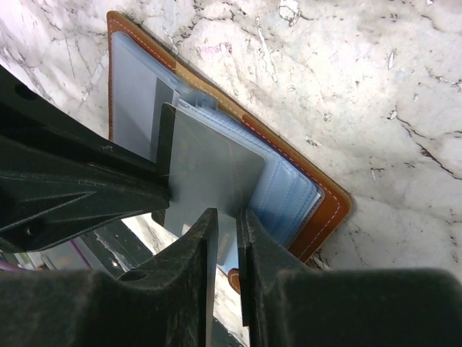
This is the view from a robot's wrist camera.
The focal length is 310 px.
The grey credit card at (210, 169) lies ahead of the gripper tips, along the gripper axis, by 1.5 centimeters.
